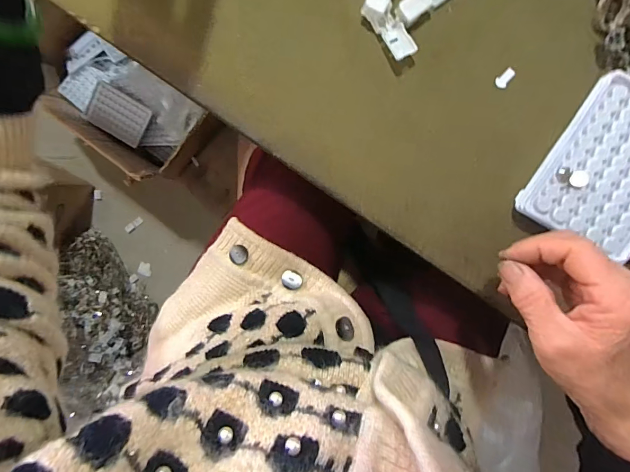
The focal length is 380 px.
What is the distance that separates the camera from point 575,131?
33.5 cm

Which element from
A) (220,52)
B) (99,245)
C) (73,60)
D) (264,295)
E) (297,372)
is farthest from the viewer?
(99,245)

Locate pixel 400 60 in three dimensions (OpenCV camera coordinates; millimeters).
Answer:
(71, -148, 324)

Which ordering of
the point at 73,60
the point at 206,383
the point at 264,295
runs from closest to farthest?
the point at 206,383 → the point at 264,295 → the point at 73,60

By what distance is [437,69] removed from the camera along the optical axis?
13.29 inches

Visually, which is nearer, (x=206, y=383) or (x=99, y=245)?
(x=206, y=383)

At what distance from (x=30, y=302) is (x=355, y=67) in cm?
30.5

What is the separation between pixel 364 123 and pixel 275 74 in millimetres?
90

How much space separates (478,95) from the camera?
1.120ft

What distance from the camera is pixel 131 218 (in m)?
1.030

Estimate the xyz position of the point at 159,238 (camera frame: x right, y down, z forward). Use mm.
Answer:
(-447, 9, 1035)

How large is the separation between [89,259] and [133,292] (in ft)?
0.507

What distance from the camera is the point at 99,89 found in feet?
2.575

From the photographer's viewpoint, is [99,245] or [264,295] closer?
[264,295]

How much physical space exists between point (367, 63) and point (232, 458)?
314 mm

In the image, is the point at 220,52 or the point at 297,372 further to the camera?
the point at 220,52

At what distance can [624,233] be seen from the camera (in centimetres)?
33.7

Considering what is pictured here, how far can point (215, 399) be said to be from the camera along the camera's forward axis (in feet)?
0.665

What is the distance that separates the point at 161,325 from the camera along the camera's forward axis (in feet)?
1.357

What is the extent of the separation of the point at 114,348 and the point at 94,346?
0.047 metres

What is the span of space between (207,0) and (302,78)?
0.107 metres

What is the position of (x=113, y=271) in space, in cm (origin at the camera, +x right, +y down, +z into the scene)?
(-54.6, 9.7, 96.4)

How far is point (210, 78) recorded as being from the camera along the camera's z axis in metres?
0.322
